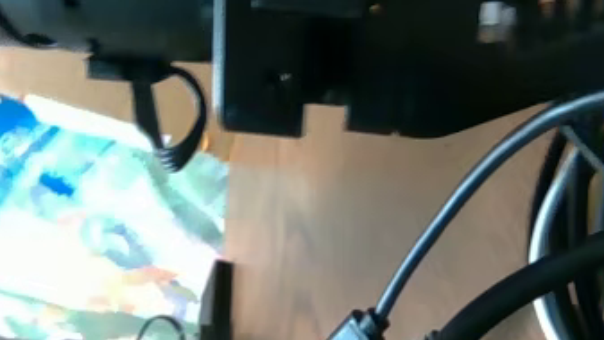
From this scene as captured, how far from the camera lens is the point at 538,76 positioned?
0.314ft

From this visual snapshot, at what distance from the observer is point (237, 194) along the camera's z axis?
785mm

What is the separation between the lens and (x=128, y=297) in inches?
46.48

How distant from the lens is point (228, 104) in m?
0.084

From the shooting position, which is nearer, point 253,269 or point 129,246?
point 253,269

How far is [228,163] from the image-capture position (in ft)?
3.429

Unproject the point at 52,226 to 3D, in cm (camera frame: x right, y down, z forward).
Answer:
(-46.7, 10.7, 109.0)

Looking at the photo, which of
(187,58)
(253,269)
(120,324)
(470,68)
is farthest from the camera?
(120,324)

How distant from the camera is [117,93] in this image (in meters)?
0.947

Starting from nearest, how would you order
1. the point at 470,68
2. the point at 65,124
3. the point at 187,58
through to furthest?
the point at 470,68 < the point at 187,58 < the point at 65,124

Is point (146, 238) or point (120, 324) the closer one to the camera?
point (146, 238)

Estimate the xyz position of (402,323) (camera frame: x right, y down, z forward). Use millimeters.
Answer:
(42, 64, 238)

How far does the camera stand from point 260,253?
0.539m

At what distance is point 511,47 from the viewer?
0.094 metres

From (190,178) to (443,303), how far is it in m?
0.889

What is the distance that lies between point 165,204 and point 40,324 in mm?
402

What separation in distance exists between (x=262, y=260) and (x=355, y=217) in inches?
8.38

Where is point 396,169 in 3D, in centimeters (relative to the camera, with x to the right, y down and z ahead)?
(4.8, 0.0, 29.2)

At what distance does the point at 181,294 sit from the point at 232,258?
548 millimetres

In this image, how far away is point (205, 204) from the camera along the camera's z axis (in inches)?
42.99

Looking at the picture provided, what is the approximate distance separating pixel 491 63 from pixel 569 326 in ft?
0.219

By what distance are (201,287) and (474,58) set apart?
1140mm

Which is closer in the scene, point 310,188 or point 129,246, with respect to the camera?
point 310,188
